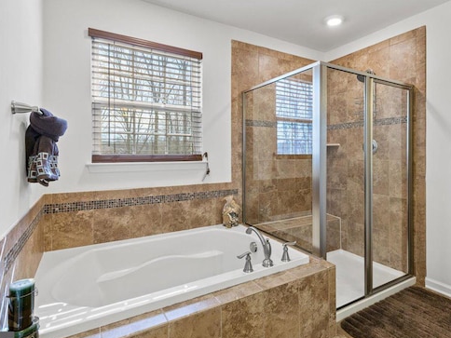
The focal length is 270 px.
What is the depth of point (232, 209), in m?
2.562
